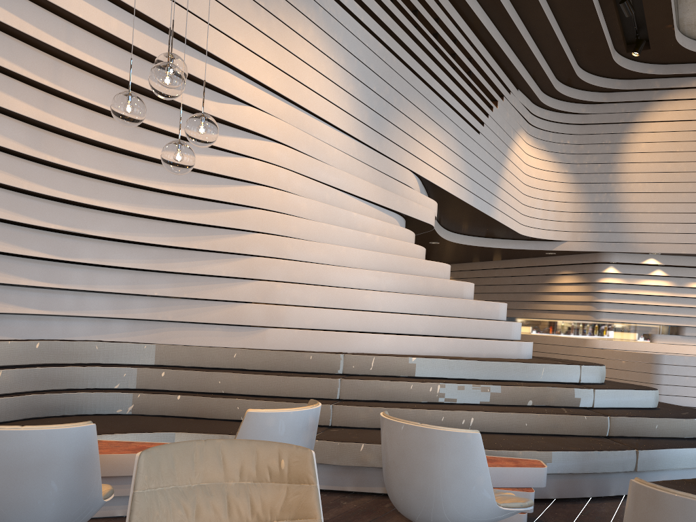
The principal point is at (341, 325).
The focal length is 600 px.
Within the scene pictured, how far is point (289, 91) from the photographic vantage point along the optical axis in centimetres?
471

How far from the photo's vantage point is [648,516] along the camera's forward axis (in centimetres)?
176

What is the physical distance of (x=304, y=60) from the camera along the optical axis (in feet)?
15.9

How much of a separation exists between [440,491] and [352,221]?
3.37 m

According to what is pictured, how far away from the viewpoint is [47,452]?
6.65 feet

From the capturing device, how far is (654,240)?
1069cm

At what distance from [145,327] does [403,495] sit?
2.64 metres

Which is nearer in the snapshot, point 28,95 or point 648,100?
point 28,95

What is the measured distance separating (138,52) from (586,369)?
434cm

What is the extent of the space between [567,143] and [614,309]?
3.28 meters

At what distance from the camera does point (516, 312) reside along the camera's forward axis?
13318 millimetres

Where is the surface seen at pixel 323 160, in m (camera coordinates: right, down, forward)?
(-0.15, -1.43, 5.18)

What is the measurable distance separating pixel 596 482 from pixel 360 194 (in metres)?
3.20

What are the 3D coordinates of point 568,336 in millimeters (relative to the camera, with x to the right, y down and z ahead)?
(4794, 216, 12627)

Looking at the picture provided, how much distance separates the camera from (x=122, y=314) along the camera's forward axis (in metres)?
4.35

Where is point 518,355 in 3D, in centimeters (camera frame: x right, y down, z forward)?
(165, 27, 557)

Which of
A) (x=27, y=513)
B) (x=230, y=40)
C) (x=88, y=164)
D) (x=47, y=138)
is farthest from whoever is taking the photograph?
(x=230, y=40)

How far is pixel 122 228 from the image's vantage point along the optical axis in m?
4.08

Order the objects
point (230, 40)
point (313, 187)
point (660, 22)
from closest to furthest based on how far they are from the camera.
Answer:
1. point (230, 40)
2. point (313, 187)
3. point (660, 22)

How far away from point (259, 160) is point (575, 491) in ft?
11.0

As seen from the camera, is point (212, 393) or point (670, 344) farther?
point (670, 344)

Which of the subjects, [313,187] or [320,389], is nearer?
[320,389]

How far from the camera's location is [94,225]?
12.9ft
